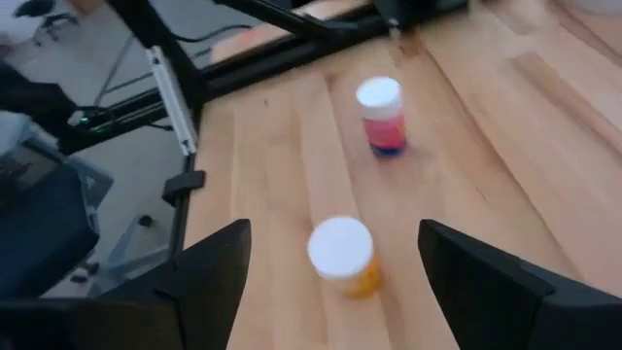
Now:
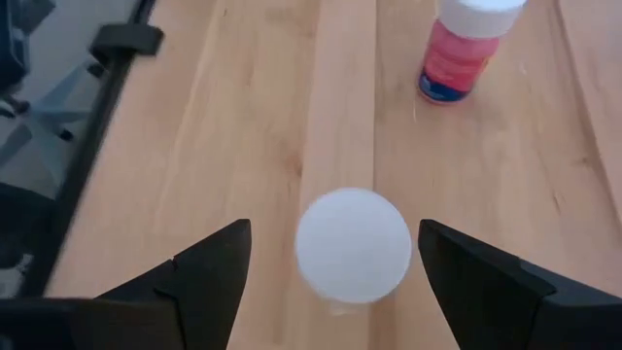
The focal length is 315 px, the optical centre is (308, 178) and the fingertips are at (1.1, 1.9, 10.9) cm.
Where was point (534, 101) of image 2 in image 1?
[448, 137]
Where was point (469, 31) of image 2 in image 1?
[379, 117]
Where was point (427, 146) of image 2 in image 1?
[388, 187]
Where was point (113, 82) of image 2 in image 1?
[181, 211]
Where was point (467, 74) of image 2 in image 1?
[394, 138]
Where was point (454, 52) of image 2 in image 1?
[380, 128]
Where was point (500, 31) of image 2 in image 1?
[394, 111]
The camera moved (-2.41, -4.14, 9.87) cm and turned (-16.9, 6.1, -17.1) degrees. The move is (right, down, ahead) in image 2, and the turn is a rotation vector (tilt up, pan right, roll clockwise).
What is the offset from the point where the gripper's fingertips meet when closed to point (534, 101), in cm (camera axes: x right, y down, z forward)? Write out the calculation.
Same point in image 1: (448, 137)
Lens distortion: small
With the camera's turn undone = (448, 137) rotated by (16.9, -6.1, 17.1) degrees = (437, 82)
Disparity in x = 437 - 534 = -97 px
Pixels from centre = 437 - 308 = 129 px
Depth = (focal length * move right - pixels from centre * move ahead) / disparity = (315 * (-2.41) - 129 * 9.87) / (-97) = (-759.15 - 1273.23) / (-97) = -2032.38 / (-97) = 21.0 cm
Right of the camera ≈ 15.3 cm
Down from the camera ≈ -5.2 cm
Offset = (right, down, depth) - fingertips = (15.3, -5.2, 21.0) - (1.1, 1.9, 10.9) = (14.2, -7.1, 10.1) cm
Between the fingers? no
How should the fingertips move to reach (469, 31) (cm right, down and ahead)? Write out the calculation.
Same point in image 1: (379, 117)
Lens distortion: small
With the camera's turn undone = (379, 117) rotated by (16.9, -6.1, 17.1) degrees = (380, 37)
Disparity in x = 380 - 469 = -89 px
Pixels from centre = 380 - 308 = 72 px
Depth = (focal length * move right - pixels from centre * move ahead) / disparity = (315 * (-2.41) - 72 * 9.87) / (-89) = (-759.15 - 710.64) / (-89) = -1469.79 / (-89) = 16.5 cm
Right of the camera ≈ 8.6 cm
Down from the camera ≈ -7.8 cm
Offset = (right, down, depth) - fingertips = (8.6, -7.8, 16.5) - (1.1, 1.9, 10.9) = (7.5, -9.7, 5.6) cm
Between the fingers? no
